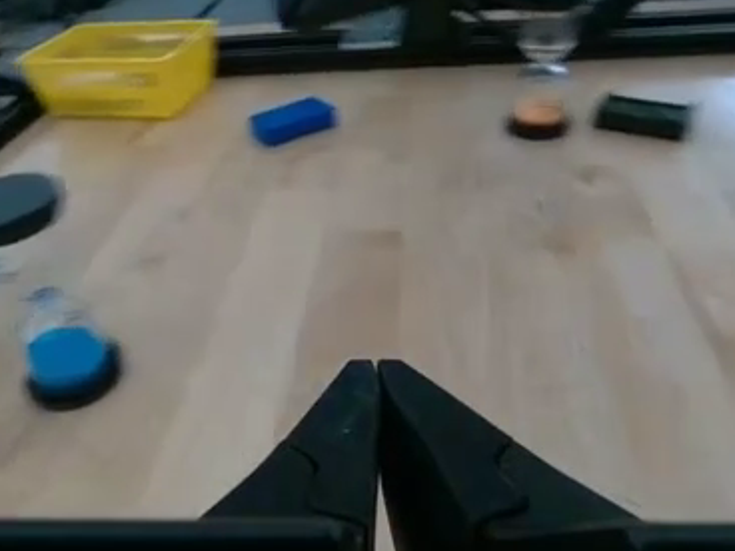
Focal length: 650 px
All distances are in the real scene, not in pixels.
Operator: How long would a straight line from the spot at (482, 204) to the spot at (22, 262) be? Round it.
Robot: 26 cm
Operator: Work out how far the spot at (22, 262) is from the camera's viewpoint. Round it.
Robot: 24 cm
Operator: Which is at a greater distance from the camera, the spot at (408, 452) or the spot at (96, 176)?
Robot: the spot at (96, 176)
Operator: From the camera, how far is the spot at (526, 208)? Round it.
Robot: 40 cm
Operator: The spot at (480, 124) and the spot at (642, 48): which is further from the camera?
Robot: the spot at (642, 48)
